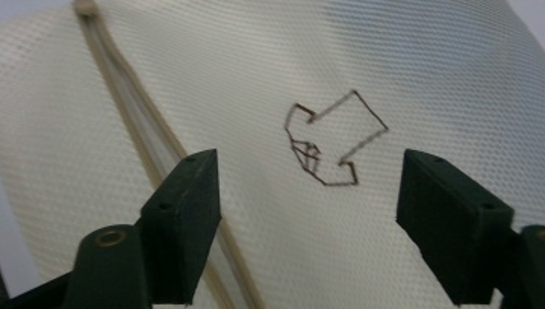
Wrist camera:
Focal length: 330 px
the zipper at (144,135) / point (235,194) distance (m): 0.058
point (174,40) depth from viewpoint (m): 0.203
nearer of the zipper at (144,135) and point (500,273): point (500,273)
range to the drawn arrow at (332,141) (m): 0.203
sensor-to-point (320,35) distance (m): 0.216
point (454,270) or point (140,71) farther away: point (140,71)
